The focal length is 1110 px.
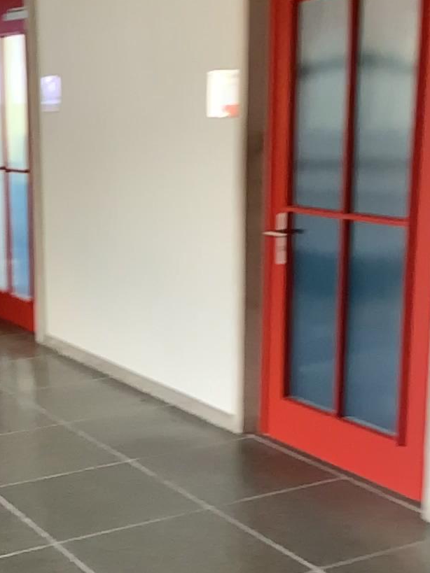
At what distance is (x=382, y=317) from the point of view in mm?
4668

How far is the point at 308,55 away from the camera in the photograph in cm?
481

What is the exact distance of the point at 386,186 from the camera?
4.62 metres

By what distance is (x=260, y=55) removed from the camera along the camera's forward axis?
4.87m

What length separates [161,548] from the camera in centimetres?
400

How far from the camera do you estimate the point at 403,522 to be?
4.26 m

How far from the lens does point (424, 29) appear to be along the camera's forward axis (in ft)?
13.9
